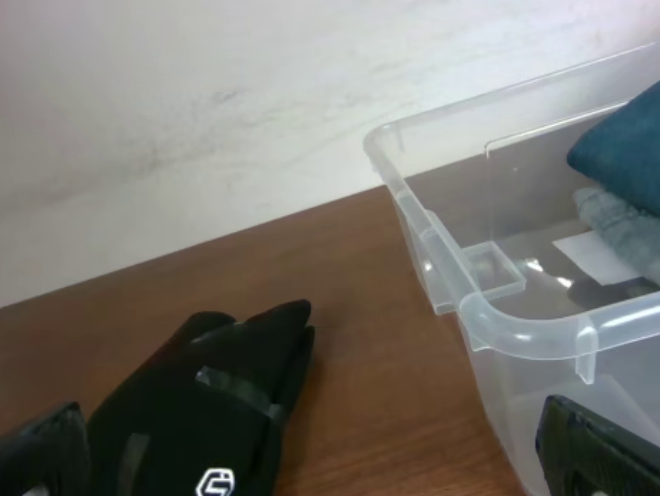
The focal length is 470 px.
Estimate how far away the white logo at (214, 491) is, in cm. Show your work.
Physical size ≈ 1.9 cm
Opposite edges: (196, 491), (232, 491)
Size in pixels = 232 - 196 = 36 px
Distance = focal length · physical size / size in pixels = 470 · 1.9 / 36 = 24.8 cm
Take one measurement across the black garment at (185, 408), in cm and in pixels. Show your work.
Physical size ≈ 12.7 cm
Opposite edges: (99, 408), (292, 408)
Size in pixels = 292 - 99 = 193 px
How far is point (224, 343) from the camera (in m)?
0.332
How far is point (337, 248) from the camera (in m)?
0.513
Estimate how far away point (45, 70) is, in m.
0.522
